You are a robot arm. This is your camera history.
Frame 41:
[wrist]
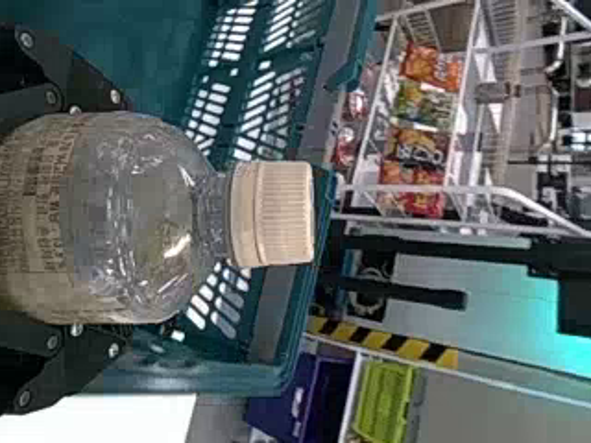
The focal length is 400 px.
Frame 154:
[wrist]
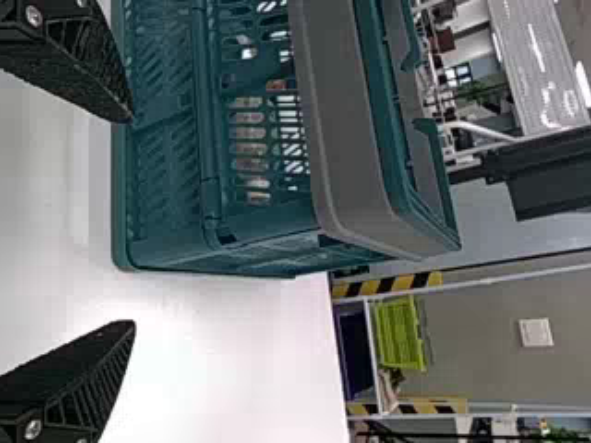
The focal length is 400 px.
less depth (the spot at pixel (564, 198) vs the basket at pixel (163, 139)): The basket at pixel (163, 139).
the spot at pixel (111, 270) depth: 33.4 cm.
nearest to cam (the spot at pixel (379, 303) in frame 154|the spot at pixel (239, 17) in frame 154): The spot at pixel (239, 17) in frame 154.
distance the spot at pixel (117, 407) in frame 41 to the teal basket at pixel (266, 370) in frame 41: 28.0 cm.
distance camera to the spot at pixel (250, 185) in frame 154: 29.7 cm.
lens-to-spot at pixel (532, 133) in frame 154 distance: 136.7 cm.
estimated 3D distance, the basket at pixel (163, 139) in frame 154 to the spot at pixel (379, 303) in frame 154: 177.3 cm.
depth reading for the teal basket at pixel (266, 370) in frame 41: 28.1 cm.
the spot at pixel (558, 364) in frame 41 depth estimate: 162.1 cm.
